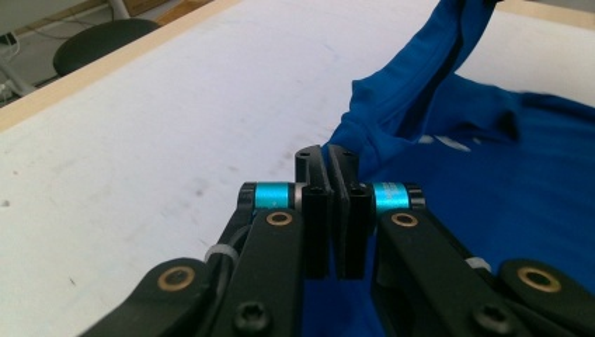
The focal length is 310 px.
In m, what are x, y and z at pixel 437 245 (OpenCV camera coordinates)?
(0.030, 0.016, 0.065)

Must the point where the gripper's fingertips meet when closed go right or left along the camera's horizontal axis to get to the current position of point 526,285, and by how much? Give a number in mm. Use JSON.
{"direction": "right", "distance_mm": 32}

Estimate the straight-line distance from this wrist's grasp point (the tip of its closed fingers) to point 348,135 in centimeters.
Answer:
5.0

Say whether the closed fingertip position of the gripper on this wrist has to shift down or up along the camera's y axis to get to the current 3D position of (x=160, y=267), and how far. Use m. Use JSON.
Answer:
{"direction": "down", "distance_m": 0.018}

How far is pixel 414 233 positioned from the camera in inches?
2.73

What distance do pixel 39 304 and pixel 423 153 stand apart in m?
0.280

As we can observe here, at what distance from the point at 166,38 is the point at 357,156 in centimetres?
37.4

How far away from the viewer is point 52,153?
0.873ft

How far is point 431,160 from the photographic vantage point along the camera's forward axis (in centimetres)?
23.7

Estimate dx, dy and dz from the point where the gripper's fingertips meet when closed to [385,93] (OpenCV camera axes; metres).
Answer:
(0.038, -0.043, 0.055)

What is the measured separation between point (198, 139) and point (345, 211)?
8.38 inches

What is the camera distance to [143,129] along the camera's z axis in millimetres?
280

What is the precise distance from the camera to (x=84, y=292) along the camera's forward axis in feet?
0.615

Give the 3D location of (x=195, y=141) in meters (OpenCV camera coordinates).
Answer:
(-0.089, -0.024, 0.267)

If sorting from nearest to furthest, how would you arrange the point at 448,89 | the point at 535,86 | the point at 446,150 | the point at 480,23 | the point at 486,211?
the point at 480,23 → the point at 486,211 → the point at 446,150 → the point at 448,89 → the point at 535,86

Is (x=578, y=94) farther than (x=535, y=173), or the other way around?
(x=578, y=94)

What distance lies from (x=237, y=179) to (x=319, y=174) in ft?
0.502

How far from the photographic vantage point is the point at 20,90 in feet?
4.336

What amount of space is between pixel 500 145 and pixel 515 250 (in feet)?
0.304

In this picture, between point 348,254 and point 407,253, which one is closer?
point 407,253

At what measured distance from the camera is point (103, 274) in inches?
7.66

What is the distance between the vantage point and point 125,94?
0.315 m

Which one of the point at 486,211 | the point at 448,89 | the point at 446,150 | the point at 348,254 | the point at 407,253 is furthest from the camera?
the point at 448,89

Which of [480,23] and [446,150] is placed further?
[446,150]

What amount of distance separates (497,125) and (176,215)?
0.265 meters

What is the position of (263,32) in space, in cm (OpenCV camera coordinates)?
(-4.4, -17.2, 38.4)

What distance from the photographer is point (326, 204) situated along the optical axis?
8.6 centimetres
